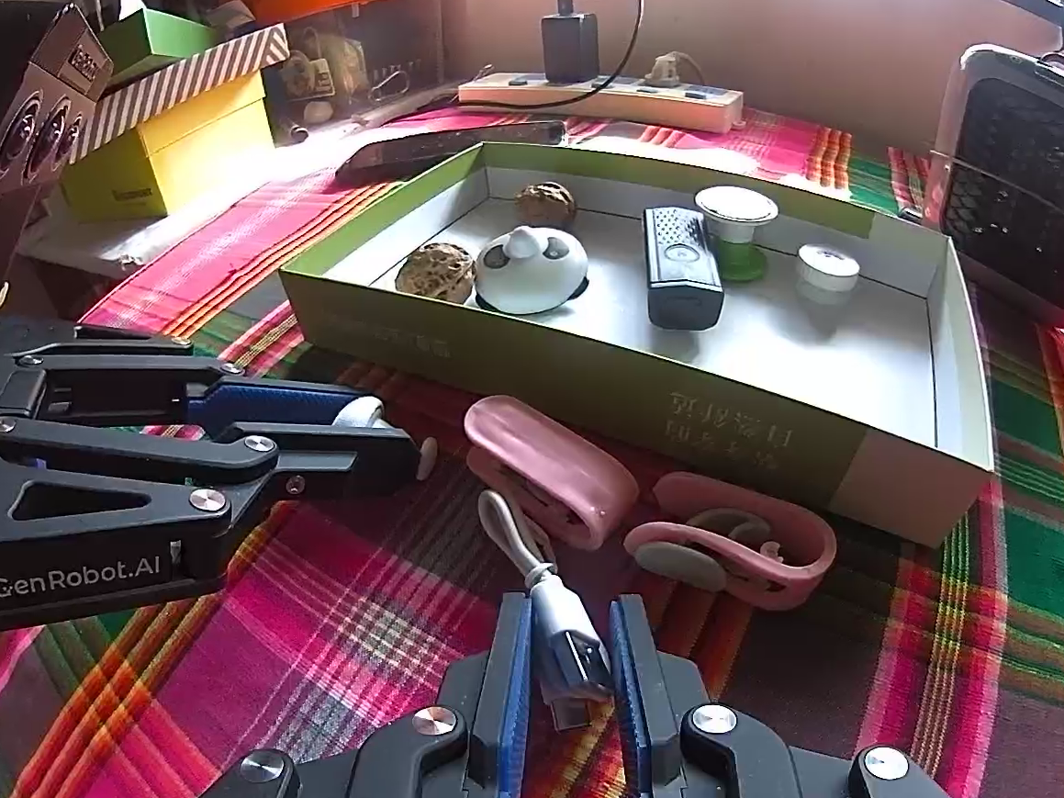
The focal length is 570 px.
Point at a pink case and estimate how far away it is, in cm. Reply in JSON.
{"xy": [566, 485], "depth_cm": 13.4}
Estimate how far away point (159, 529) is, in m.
0.076
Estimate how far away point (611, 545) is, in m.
0.147
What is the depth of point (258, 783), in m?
0.061
